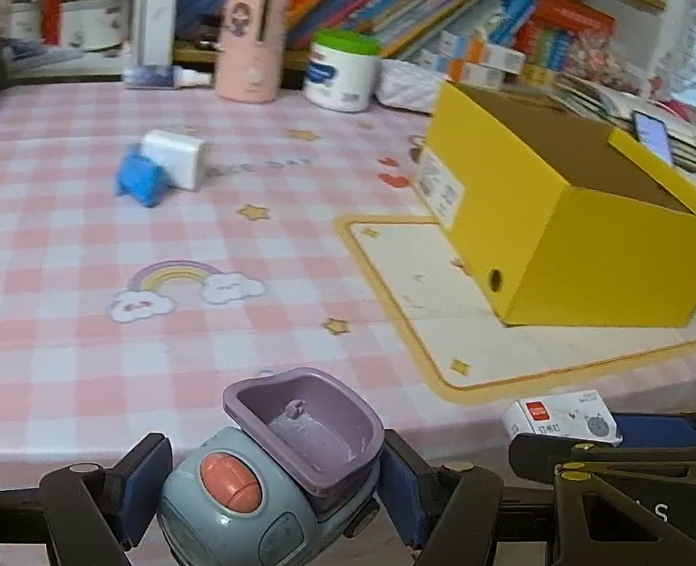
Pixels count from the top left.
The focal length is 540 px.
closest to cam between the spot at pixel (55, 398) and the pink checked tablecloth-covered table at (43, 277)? The spot at pixel (55, 398).
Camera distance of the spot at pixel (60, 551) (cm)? 6.3cm.
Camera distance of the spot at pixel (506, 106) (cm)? 50.7cm.
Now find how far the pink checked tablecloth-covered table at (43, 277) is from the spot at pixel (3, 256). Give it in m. 0.044m.
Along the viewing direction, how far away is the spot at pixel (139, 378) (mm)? 273mm.
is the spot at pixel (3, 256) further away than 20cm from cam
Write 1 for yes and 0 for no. 1
